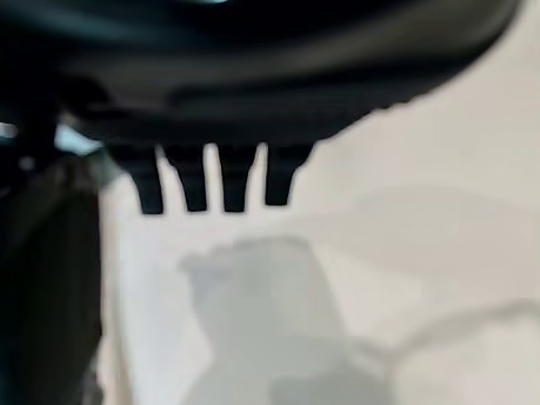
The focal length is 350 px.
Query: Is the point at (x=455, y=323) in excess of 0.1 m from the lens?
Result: Yes.
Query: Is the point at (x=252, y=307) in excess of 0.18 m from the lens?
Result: Yes.
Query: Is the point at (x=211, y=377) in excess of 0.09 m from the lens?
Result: Yes.
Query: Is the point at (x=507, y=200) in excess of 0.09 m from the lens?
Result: Yes.
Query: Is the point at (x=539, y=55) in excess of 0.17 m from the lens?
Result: Yes.
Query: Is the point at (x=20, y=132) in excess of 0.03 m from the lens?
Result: Yes.
